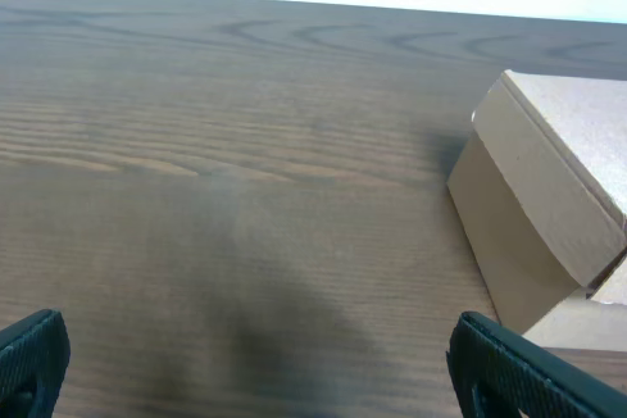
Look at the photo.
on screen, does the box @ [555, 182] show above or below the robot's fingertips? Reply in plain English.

In the picture, the box @ [555, 182] is above the robot's fingertips.

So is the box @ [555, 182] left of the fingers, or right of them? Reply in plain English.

Measured against the claw, the box @ [555, 182] lies right.

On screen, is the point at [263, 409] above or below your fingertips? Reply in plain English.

In the image, the point at [263, 409] is below the fingertips.

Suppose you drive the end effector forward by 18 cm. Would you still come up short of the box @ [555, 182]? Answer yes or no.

No

